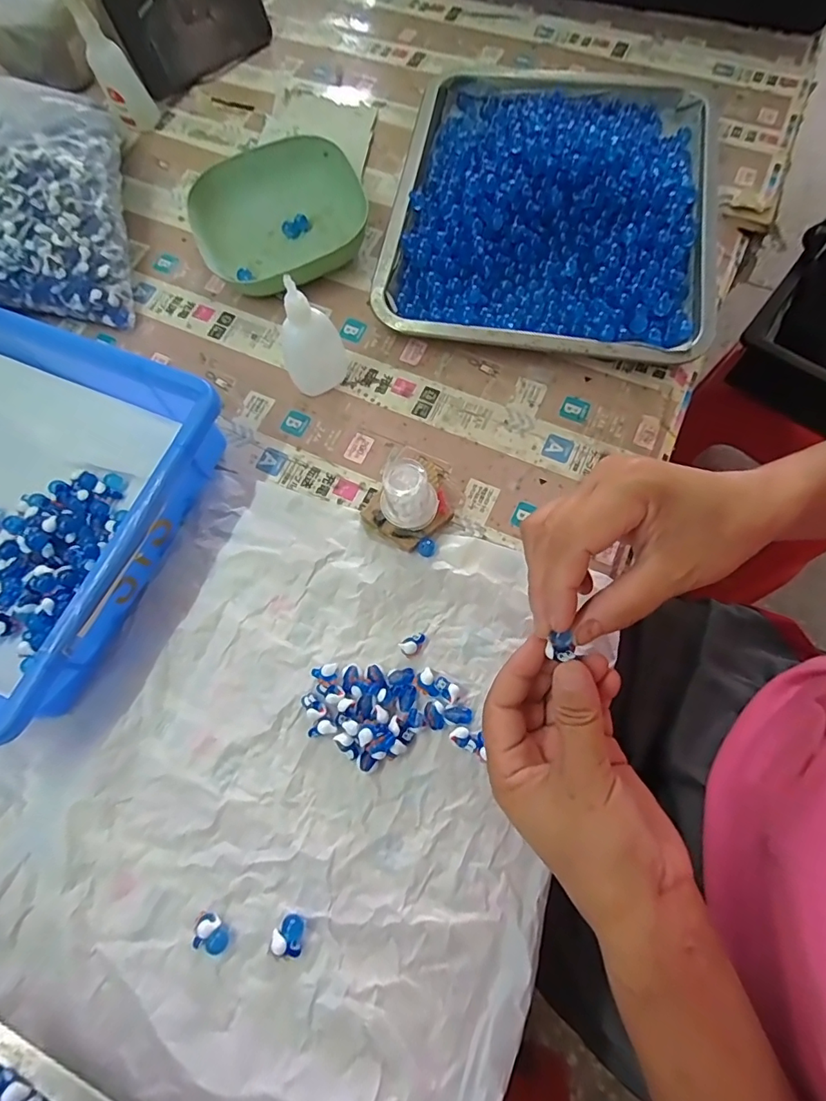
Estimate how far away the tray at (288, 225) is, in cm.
42.9
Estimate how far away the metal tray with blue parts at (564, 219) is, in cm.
41.3
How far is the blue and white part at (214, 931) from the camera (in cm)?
26.9
